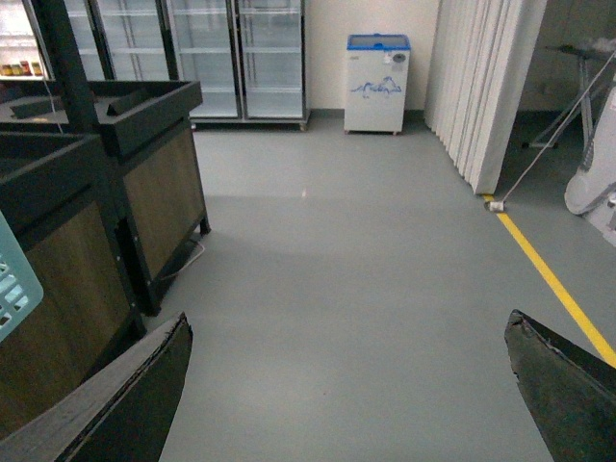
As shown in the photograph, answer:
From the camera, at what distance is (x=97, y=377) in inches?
2.91

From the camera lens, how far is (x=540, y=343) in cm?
8.5

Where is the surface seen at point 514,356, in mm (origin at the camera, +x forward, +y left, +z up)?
(96, -52, -30)

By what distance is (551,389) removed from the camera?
8.2 centimetres

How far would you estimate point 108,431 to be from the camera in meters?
0.067

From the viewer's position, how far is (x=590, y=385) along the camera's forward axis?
7.3 cm

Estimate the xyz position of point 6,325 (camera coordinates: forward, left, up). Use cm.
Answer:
(41.3, 32.9, -9.8)

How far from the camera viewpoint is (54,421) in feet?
0.209

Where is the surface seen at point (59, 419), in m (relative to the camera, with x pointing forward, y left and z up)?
(0.064, 0.042, -0.031)

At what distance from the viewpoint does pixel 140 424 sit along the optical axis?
0.076 metres

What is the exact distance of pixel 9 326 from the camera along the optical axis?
0.417 meters

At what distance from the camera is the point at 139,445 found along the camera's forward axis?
7.6 cm
